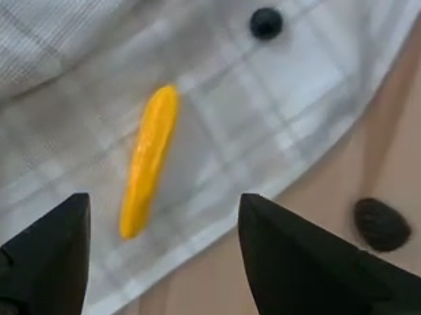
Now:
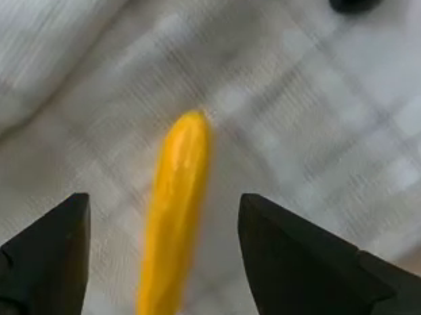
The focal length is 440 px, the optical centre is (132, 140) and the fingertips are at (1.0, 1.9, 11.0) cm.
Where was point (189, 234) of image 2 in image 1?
[161, 165]
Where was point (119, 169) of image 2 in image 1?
[114, 120]
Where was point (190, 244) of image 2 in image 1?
[161, 171]
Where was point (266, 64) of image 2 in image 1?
[211, 63]
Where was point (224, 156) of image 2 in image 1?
[183, 118]
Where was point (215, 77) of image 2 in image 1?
[181, 66]
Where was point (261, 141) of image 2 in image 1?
[205, 111]
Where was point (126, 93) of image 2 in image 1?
[126, 68]
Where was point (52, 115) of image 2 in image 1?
[72, 78]
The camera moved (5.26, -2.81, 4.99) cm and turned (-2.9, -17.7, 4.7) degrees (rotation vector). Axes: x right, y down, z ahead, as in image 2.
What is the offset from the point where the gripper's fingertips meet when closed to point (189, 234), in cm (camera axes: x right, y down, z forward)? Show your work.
In image 1: (161, 165)
Lens distortion: small
Corrected for the turn = (161, 165) rotated by (2.9, 17.7, -4.7) degrees = (306, 135)
Shift in x = 306 − 189 = 117 px
Pixels from centre = 306 − 132 = 174 px
Depth = (focal length × move right − pixels from centre × move ahead) / shift = (440 × 5.26 − 174 × 4.99) / 117 = (2314.4 − 868.26) / 117 = 1446.14 / 117 = 12.4 cm
Right of the camera = (x − centre x) × depth / focal length = (189 − 132) × 12.4 / 440 = 1.6 cm
Down from the camera = (y − centre y) × depth / focal length = (234 − 140) × 12.4 / 440 = 2.6 cm
Offset = (right, down, depth) − fingertips = (1.6, 2.6, 12.4) − (1.0, 1.9, 11.0) = (0.6, 0.7, 1.4) cm
Between the fingers? maybe
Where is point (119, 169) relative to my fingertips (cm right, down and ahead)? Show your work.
In image 1: (114, 120)
Lens distortion: small
Corrected for the turn = (114, 120) rotated by (2.9, 17.7, -4.7) degrees = (250, 92)
Shift in x = 250 − 119 = 131 px
Pixels from centre = 250 − 132 = 118 px
Depth = (focal length × move right − pixels from centre × move ahead) / shift = (440 × 5.26 − 118 × 4.99) / 131 = (2314.4 − 588.82) / 131 = 1725.58 / 131 = 13.2 cm
Right of the camera = (x − centre x) × depth / focal length = (119 − 132) × 13.2 / 440 = -0.4 cm
Down from the camera = (y − centre y) × depth / focal length = (169 − 140) × 13.2 / 440 = 0.9 cm
Offset = (right, down, depth) − fingertips = (-0.4, 0.9, 13.2) − (1.0, 1.9, 11.0) = (-1.4, -1.0, 2.2) cm
Between the fingers? no
